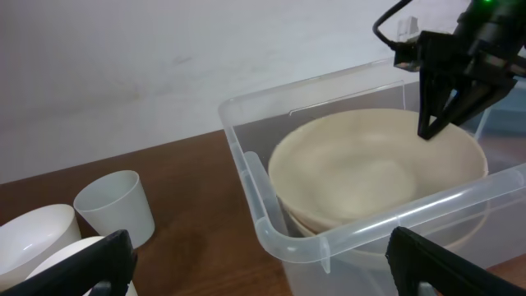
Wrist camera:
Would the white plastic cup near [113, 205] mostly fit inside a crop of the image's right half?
no
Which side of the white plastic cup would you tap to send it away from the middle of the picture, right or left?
right
